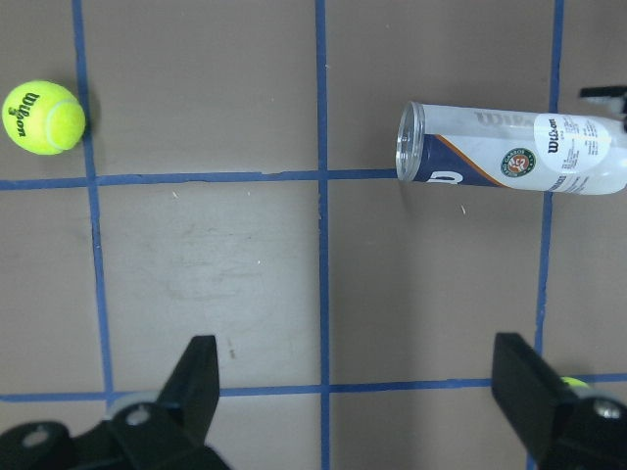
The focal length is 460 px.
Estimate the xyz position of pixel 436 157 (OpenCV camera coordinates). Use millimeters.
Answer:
(102, -68, 406)

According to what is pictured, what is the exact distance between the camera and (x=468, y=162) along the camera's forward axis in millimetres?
408

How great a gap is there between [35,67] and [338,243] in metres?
0.35

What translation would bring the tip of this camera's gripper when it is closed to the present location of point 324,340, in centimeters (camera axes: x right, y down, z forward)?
(-0.8, 7.8, 34.3)

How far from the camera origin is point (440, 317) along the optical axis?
1.648ft

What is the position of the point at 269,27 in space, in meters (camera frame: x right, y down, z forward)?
(-0.051, -0.204, 0.453)

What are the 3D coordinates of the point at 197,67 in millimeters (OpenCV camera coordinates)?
(-124, -166, 456)

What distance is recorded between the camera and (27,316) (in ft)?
1.60

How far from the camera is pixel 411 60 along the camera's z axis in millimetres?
462

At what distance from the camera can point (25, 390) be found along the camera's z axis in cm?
50.2

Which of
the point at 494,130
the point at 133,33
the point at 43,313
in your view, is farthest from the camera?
the point at 43,313

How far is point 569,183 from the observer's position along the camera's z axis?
0.42m

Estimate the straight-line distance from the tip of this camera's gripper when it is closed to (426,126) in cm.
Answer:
29.1

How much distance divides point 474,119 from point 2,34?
0.46m

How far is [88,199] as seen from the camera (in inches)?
18.60

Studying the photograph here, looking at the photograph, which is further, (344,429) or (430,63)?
(344,429)

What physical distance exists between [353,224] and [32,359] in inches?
14.87

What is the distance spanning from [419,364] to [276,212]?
231 millimetres

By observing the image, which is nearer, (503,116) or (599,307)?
(503,116)

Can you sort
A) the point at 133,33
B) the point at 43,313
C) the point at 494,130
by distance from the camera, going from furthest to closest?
1. the point at 43,313
2. the point at 133,33
3. the point at 494,130

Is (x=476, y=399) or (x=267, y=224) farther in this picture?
(x=476, y=399)

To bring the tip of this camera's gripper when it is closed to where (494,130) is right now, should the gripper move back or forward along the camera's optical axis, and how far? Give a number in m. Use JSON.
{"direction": "forward", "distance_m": 0.249}

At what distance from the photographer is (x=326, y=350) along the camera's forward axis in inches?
19.84

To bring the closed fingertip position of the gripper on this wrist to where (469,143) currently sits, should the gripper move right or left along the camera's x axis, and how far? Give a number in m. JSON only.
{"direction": "right", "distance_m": 0.120}

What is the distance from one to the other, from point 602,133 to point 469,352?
0.851 ft

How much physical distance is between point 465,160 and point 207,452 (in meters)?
0.37

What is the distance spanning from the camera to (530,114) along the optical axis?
429 mm
